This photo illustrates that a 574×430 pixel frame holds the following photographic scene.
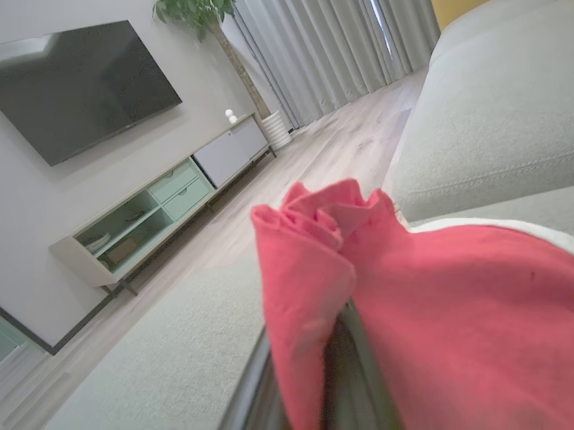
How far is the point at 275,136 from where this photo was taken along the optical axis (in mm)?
3300

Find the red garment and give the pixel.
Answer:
(466, 310)

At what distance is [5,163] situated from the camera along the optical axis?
1.80m

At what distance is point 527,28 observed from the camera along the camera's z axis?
0.76m

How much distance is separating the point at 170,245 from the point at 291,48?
8.541 feet

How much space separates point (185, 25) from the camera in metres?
3.01

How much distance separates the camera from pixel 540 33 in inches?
26.33

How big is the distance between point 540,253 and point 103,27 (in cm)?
301.8

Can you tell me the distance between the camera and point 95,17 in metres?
2.40

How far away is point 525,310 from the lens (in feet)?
0.34

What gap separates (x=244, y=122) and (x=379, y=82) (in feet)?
5.24

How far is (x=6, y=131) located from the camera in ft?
6.05

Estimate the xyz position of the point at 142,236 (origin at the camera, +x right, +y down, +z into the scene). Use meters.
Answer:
(-1.022, 0.155, 2.171)

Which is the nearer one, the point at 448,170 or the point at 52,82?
the point at 448,170

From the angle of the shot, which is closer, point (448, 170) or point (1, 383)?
point (448, 170)

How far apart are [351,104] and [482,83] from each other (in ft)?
9.89

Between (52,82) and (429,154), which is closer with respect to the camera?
(429,154)

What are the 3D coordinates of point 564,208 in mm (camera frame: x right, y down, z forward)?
(226, -7, 218)
